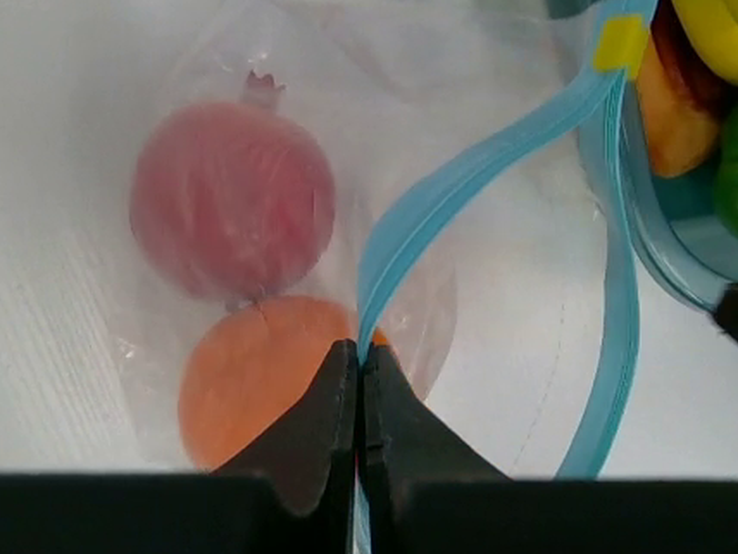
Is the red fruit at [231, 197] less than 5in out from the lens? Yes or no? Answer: no
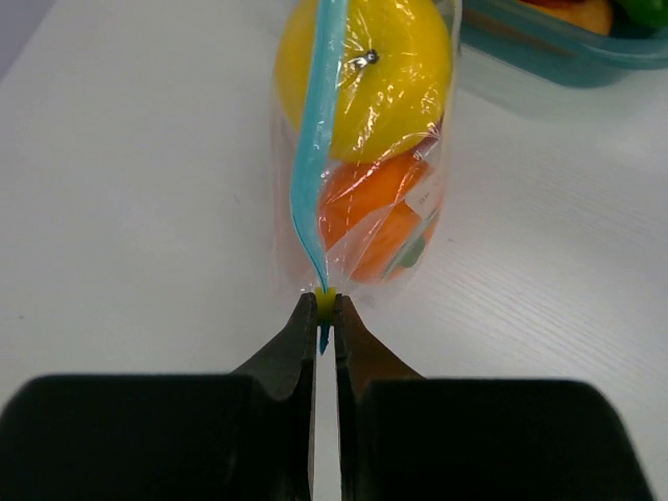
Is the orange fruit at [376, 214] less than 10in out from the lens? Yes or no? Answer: yes
